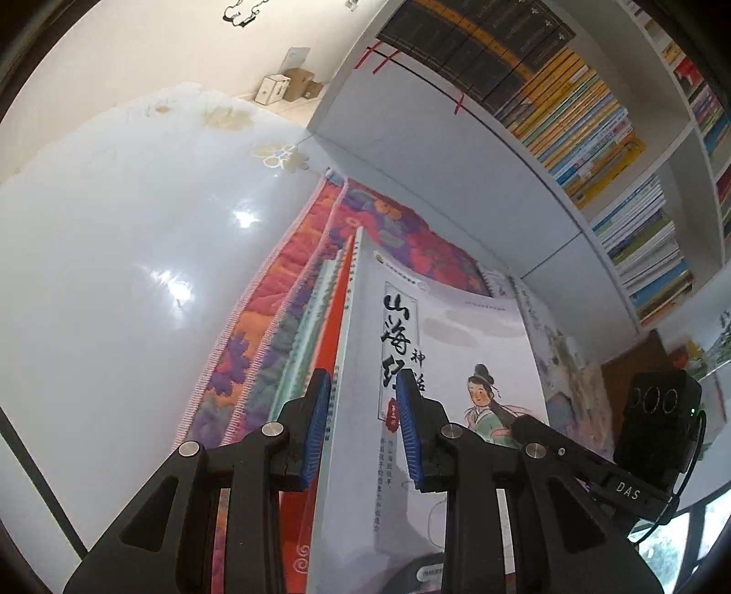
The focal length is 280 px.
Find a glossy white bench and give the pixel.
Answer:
(114,274)

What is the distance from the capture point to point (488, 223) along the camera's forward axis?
17.75 inches

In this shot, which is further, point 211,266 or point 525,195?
point 525,195

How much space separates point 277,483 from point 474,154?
459 mm

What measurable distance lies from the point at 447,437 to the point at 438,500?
0.086 meters

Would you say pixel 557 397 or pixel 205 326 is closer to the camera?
pixel 205 326

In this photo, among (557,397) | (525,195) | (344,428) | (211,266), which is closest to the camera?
(344,428)

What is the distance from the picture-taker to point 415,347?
16.1cm

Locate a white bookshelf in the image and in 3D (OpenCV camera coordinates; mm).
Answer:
(457, 151), at (147, -237, 369)

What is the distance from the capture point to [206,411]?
0.133 m

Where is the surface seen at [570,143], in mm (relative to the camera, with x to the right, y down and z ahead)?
(366, -284, 328)

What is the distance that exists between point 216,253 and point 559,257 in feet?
1.891

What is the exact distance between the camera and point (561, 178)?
384 mm

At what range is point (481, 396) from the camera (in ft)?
0.539

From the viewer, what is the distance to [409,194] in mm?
427

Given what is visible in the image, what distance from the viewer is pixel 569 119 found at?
0.975 feet

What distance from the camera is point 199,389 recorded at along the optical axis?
0.138m

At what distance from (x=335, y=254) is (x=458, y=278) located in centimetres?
17.1

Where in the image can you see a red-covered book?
(327, 366)

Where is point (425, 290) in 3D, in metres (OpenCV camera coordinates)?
(0.045, -0.010, 0.197)
